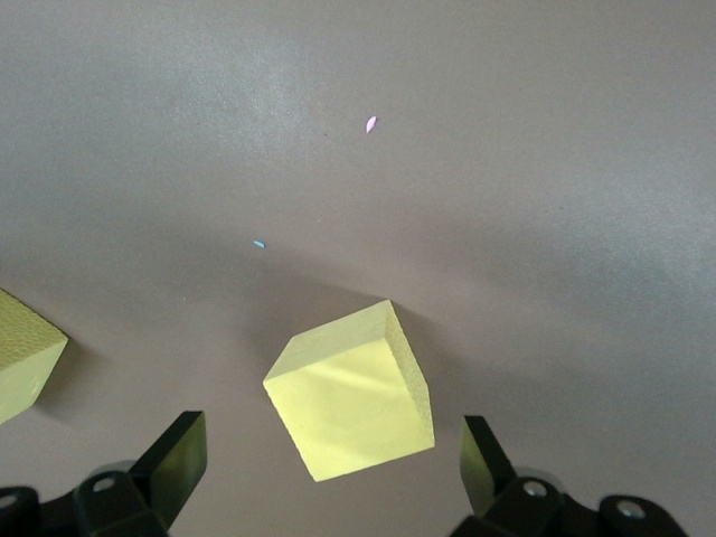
[request] Can you estimate how far the yellow cube @ (350, 388) is from the surface at (506, 36)?
(1) 40.5 inches
(2) 23.0 inches
(3) 13.1 inches
(4) 7.4 inches
[reply] 4
[request] Distance of the yellow cube @ (350, 388) from the lens?
(1) 7.9 inches
(2) 17.0 inches
(3) 3.7 inches
(4) 1.7 inches
[reply] 1
[request] What's the depth to the surface at (506, 36)?
(1) 4.4 inches
(2) 8.4 inches
[reply] 2
[request] From this vantage point, how far off is the surface at (427, 53)?
(1) 3.0 inches
(2) 14.8 inches
(3) 8.6 inches
(4) 5.1 inches
[reply] 3
[request] In the actual world, the surface at (491, 453) is how far from the surface at (555, 305)?
(1) 5.6 inches
(2) 8.9 inches
[reply] 1
[request] What is the depth value of the surface at (236, 134)?
(1) 14.9 inches
(2) 6.0 inches
(3) 9.4 inches
(4) 23.6 inches
[reply] 3
